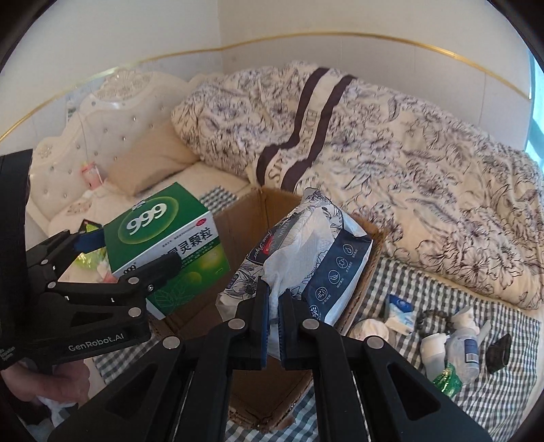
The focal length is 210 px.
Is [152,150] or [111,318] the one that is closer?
[111,318]

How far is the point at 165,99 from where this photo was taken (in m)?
0.968

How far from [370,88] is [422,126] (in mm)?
241

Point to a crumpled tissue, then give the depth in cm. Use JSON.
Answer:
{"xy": [371, 330], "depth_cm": 25.4}

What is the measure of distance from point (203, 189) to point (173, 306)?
537 mm

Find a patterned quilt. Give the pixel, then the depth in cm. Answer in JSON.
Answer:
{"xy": [408, 163], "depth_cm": 48.0}

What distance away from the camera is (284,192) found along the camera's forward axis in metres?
0.337

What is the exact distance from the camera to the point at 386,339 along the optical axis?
252 mm

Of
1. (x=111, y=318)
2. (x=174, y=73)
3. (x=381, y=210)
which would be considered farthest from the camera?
(x=174, y=73)

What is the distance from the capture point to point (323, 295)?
137 mm

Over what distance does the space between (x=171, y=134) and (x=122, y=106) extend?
461 millimetres

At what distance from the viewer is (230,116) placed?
0.663 m

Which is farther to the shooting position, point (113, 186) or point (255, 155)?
point (113, 186)

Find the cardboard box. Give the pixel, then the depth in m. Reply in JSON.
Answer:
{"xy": [245, 218], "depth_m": 0.358}

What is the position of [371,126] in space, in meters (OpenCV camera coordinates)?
(0.312, -0.319, 0.549)

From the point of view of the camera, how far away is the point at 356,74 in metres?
0.821

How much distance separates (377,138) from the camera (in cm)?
54.5

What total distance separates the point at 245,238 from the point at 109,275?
35.8cm

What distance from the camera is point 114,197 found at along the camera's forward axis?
0.672 meters

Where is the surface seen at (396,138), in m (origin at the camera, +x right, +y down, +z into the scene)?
(0.383, -0.275, 0.518)

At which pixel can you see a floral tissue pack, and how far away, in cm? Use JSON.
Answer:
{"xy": [320, 248], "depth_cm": 14.7}

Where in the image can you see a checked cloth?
(493, 384)
